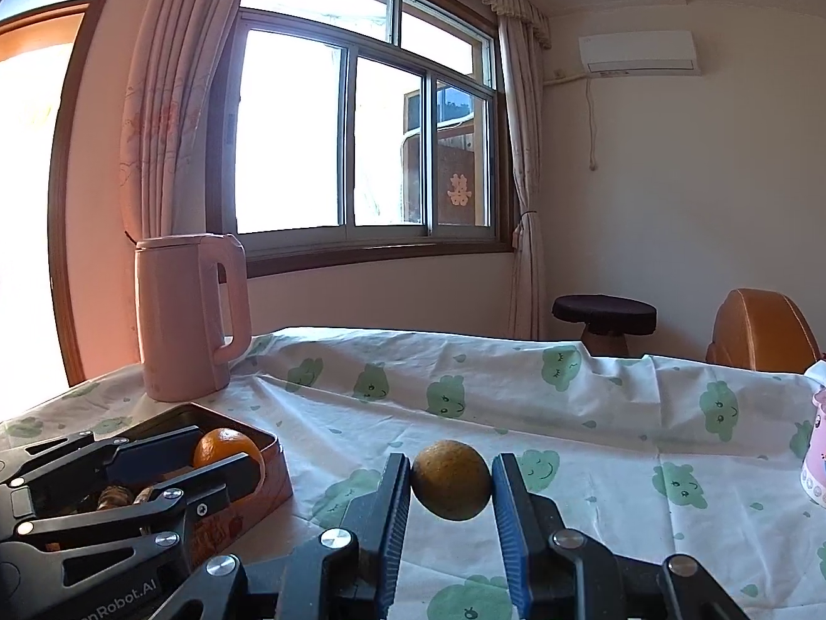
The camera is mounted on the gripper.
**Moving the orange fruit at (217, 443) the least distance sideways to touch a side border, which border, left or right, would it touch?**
left

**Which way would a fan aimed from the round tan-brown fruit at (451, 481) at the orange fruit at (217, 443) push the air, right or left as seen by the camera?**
left

